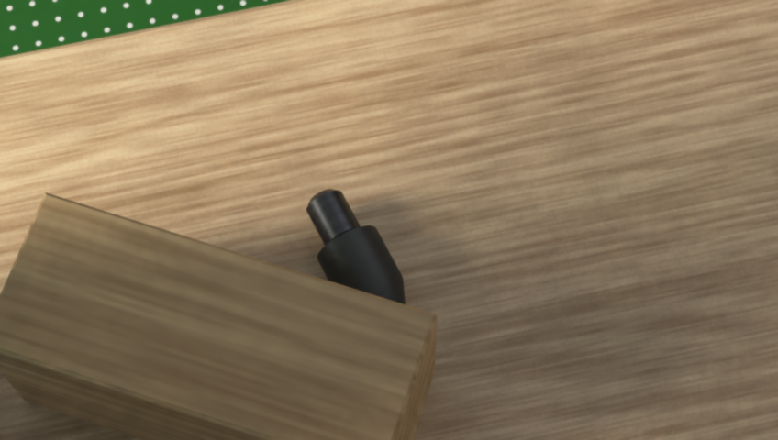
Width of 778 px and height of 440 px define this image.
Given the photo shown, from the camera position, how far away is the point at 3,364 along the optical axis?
362 millimetres

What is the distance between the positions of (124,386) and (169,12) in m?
0.947

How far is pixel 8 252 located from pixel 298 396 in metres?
0.102

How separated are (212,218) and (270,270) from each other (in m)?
0.059

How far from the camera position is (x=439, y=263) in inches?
16.00

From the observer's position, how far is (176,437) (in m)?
0.375

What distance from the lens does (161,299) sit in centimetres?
35.4

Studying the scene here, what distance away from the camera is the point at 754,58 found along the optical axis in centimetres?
42.6

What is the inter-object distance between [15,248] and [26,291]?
5.6 centimetres

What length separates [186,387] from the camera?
0.347 m

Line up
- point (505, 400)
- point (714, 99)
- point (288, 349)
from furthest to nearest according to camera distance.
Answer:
point (714, 99), point (505, 400), point (288, 349)

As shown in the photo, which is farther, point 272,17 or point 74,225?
point 272,17

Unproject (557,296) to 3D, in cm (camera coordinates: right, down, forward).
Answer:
(4.1, 1.9, 40.3)

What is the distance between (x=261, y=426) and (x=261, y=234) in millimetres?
77

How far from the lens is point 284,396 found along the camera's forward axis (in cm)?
34.6

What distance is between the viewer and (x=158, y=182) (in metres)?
0.415

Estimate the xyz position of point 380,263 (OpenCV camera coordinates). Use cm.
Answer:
(-0.2, 1.0, 39.0)

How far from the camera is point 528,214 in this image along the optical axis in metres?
0.411

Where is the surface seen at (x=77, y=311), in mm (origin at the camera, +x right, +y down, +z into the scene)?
(-67, 20, 354)

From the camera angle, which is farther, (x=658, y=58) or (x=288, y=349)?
(x=658, y=58)

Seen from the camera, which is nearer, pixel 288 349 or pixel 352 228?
pixel 288 349

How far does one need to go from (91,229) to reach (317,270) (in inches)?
2.63

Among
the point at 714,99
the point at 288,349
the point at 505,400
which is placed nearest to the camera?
the point at 288,349
